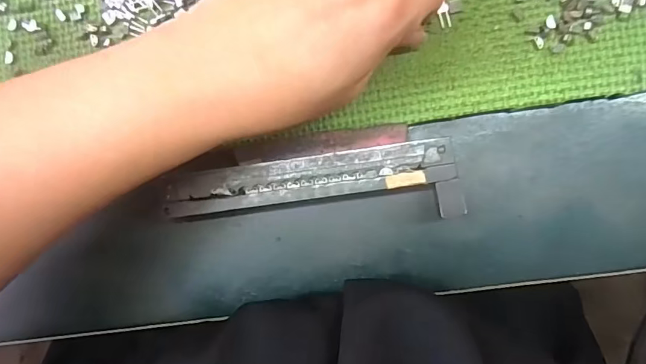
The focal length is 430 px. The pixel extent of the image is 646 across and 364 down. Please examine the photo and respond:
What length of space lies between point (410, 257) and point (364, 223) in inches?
1.21

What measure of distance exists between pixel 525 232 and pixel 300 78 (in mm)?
150

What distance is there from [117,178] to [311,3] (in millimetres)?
95

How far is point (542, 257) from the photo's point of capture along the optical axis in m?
0.229

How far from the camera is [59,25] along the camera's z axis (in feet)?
0.793

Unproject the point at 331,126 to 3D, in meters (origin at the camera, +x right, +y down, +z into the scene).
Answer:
(0.005, -0.029, 0.231)

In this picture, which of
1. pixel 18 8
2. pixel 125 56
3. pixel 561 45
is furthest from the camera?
pixel 18 8

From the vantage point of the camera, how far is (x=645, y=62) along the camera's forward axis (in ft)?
0.714

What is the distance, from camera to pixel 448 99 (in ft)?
0.739

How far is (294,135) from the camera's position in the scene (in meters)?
0.233

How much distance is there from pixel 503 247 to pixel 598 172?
0.209 ft

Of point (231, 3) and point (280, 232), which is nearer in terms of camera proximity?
point (231, 3)

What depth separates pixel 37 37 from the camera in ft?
0.790

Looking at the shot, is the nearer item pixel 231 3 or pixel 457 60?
pixel 231 3

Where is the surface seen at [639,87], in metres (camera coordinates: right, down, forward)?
(0.160, -0.048, 0.219)

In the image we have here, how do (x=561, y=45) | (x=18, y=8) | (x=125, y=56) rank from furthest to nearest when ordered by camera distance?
1. (x=18, y=8)
2. (x=561, y=45)
3. (x=125, y=56)

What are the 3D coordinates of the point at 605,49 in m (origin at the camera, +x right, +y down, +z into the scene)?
(0.143, -0.067, 0.219)

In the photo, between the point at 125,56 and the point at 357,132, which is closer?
the point at 125,56

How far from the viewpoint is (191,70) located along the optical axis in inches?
6.30

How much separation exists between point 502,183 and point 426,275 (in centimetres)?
6.4

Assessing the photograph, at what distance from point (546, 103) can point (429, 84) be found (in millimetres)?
60

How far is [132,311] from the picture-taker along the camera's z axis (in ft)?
0.833

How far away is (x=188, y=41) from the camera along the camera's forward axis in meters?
0.163
